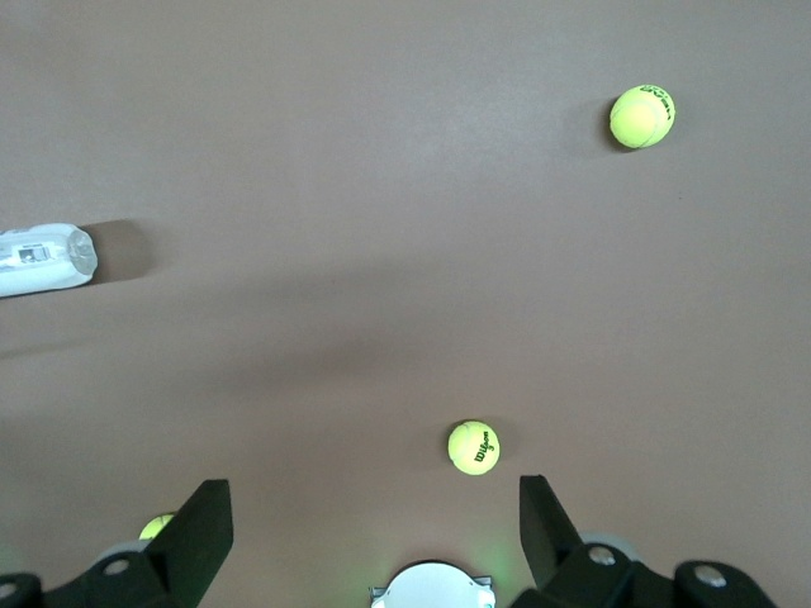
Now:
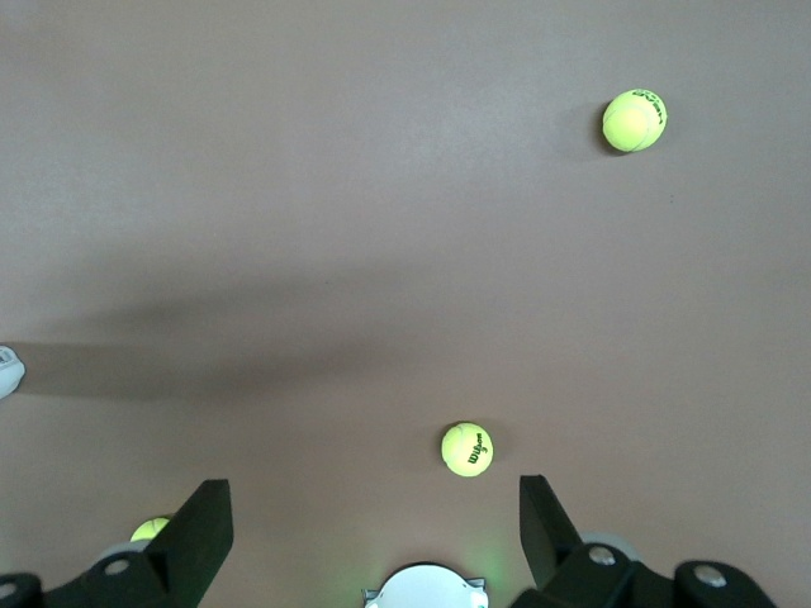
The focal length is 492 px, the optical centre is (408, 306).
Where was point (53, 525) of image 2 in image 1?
[64, 521]
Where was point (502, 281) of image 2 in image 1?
[509, 279]
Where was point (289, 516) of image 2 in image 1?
[296, 513]
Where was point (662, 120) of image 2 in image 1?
[670, 116]
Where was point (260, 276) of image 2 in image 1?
[267, 275]
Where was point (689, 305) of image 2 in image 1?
[698, 303]
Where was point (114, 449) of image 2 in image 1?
[123, 446]
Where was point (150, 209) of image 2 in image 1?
[157, 208]
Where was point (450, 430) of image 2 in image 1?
[457, 428]
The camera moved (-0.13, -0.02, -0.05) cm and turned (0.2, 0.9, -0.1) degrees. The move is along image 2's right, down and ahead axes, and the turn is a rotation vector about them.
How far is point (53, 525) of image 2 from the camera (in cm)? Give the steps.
Same point in image 1: (64, 521)
Lens distortion: small
Corrected for the turn = (64, 521) rotated by (-0.2, -0.9, 0.1) degrees = (51, 525)
Disparity in x = 51 - 53 = -2 px, too small to triangulate
Depth by eye ≈ 71.8 cm
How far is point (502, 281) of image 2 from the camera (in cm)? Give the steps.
Same point in image 1: (509, 279)
Lens distortion: small
Corrected for the turn = (509, 279) rotated by (-0.2, -0.9, 0.1) degrees = (501, 281)
Disparity in x = 501 - 502 = -1 px, too small to triangulate
Depth by eye ≈ 63.4 cm
